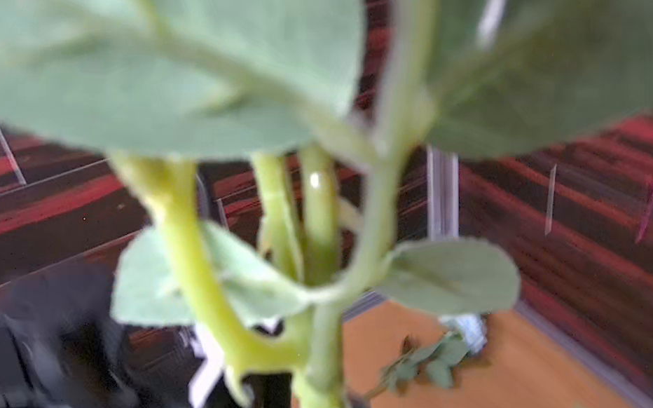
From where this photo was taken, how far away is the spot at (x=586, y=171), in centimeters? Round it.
63 cm, roughly.
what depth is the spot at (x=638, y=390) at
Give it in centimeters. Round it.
It's roughly 67 cm from the lens.
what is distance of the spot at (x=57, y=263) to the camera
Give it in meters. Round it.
About 0.65 m.
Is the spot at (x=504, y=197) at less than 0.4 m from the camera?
no
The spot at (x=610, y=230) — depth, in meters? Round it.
Roughly 0.63 m from the viewpoint.
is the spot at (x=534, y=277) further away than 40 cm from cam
yes
